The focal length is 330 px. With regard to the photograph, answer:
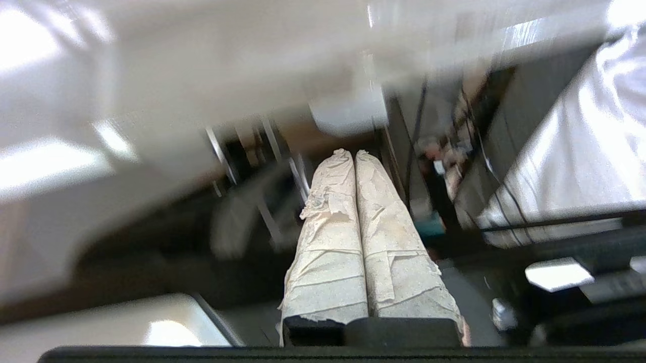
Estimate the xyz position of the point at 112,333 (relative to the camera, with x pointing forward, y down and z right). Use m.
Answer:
(0.216, 0.103, -0.141)

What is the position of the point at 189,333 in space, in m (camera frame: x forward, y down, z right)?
(0.206, 0.097, -0.085)

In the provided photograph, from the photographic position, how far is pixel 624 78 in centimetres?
51.3

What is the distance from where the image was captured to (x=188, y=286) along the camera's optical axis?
227mm

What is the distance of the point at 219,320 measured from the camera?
21.6 cm

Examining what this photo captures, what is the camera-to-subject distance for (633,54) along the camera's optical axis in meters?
0.497

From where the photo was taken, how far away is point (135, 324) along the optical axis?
8.48 inches

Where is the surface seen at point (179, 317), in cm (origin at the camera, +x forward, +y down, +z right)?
(21.2, 9.0, -9.4)

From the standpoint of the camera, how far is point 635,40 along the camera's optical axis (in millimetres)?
493

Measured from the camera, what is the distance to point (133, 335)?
21.1 centimetres

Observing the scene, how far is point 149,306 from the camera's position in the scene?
221 millimetres

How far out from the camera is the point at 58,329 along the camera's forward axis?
0.230 meters
